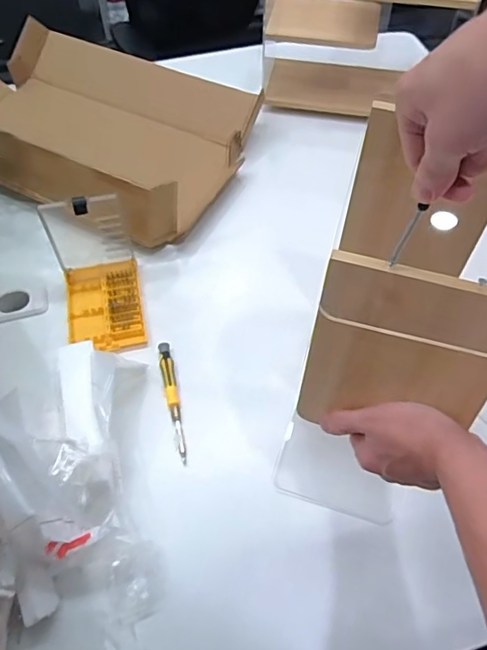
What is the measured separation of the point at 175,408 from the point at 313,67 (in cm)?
79.7

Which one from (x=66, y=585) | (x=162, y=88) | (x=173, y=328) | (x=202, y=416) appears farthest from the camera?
(x=162, y=88)

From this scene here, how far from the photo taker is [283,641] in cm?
58.3

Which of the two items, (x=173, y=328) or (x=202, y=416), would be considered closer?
(x=202, y=416)

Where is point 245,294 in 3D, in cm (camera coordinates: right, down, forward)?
(0.4, -4.8, 82.4)

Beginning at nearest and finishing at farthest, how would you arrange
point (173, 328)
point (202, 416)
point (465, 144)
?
point (465, 144)
point (202, 416)
point (173, 328)

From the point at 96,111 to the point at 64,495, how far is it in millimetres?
818

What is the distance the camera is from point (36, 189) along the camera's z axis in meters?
0.87

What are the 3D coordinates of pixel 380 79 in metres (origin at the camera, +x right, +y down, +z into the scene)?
(0.280, -0.501, 1.066)

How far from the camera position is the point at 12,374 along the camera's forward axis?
745mm

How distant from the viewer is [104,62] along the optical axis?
1.06 m

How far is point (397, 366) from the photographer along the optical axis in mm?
471

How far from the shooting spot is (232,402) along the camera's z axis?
0.72m

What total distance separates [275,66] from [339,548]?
93.8 cm

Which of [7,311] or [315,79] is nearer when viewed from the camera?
[7,311]

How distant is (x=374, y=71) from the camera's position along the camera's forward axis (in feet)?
3.56

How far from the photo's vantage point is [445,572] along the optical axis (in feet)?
1.98

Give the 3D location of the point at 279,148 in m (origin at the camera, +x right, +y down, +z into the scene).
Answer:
(0.069, -0.339, 1.005)

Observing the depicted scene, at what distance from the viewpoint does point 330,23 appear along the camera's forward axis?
94.8 centimetres

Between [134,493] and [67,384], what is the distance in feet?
0.54

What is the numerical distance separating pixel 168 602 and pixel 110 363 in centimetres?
30.8

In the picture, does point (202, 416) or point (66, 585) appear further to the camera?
point (202, 416)

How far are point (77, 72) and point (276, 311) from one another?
69.5 cm
